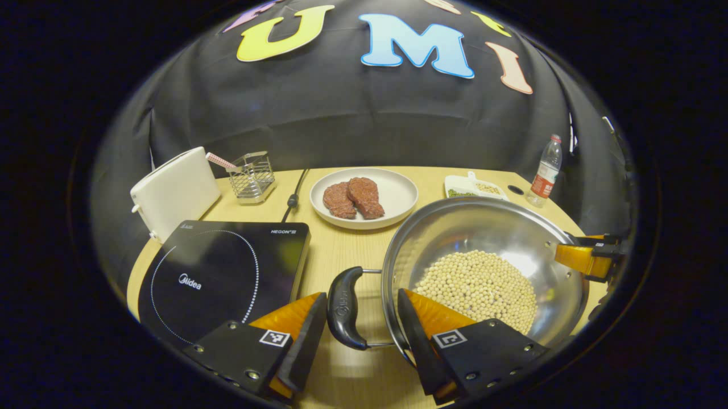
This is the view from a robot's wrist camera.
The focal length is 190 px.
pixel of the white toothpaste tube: White toothpaste tube not found
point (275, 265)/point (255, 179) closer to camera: Point (275, 265)
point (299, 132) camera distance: 49.4 centimeters
